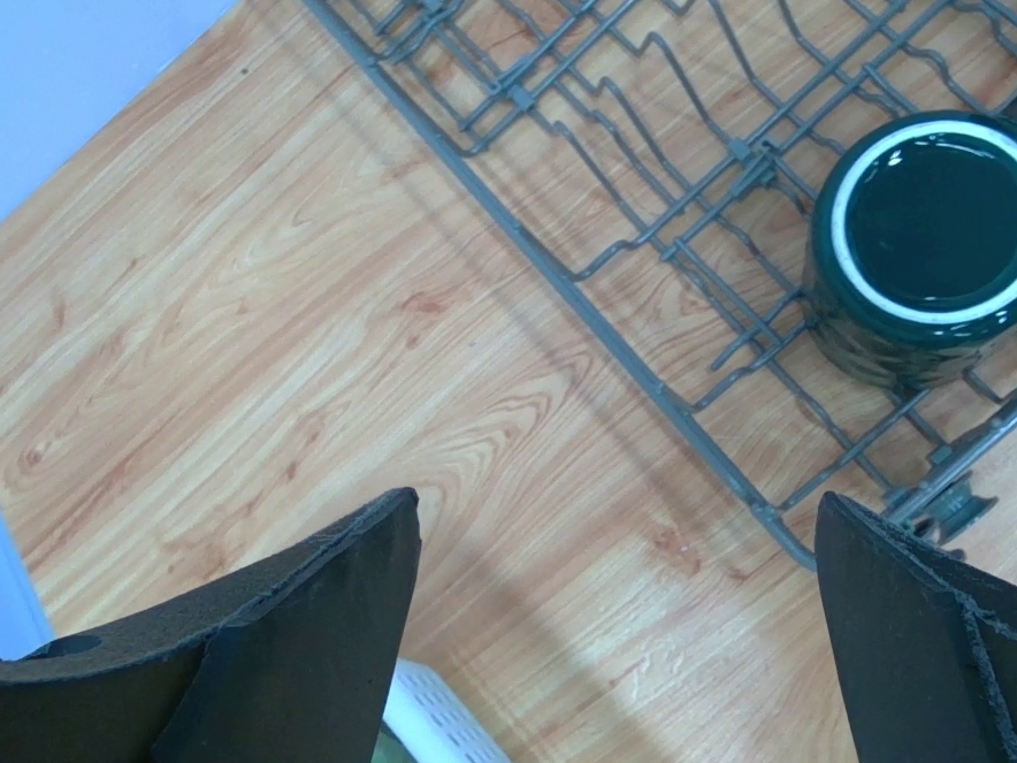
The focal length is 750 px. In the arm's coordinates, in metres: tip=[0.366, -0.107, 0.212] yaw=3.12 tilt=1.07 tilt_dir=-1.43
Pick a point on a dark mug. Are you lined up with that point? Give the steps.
Dark mug: at (939, 226)
Spot straight below the gripper: (737, 537)
Offset right in the image ≈ 0.079 m
Offset up in the image ≈ 0.101 m
Image right, in the arm's axes = (cos(yaw), sin(yaw)) = (cos(3.12), sin(3.12)) = (-1.000, 0.022)
Image up, in the arm's axes = (-sin(yaw), cos(yaw)) = (-0.022, -1.000)
Move = offset right × image right + offset up × image up = 0.079 × (-1.000, 0.022) + 0.101 × (-0.022, -1.000) = (-0.081, -0.099) m
Target = tip + move = (0.366, -0.107) + (-0.081, -0.099) = (0.285, -0.206) m
Length of the move = √((-0.081)² + (-0.099)²) = 0.128 m
Lined up (within 0.02 m)? 0.128 ≥ 0.02, so no
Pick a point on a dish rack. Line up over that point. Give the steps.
Dish rack: at (642, 124)
Spot straight below the gripper: (737, 537)
Offset right in the image ≈ -0.038 m
Offset up in the image ≈ 0.191 m
Image right, in the arm's axes = (cos(yaw), sin(yaw)) = (cos(3.12), sin(3.12)) = (-1.000, 0.022)
Image up, in the arm's axes = (-sin(yaw), cos(yaw)) = (-0.022, -1.000)
Move = offset right × image right + offset up × image up = -0.038 × (-1.000, 0.022) + 0.191 × (-0.022, -1.000) = (0.034, -0.192) m
Target = tip + move = (0.366, -0.107) + (0.034, -0.192) = (0.400, -0.299) m
Length of the move = √(0.034² + (-0.192)²) = 0.195 m
Already lined up (within 0.02 m)? 0.195 ≥ 0.02, so no
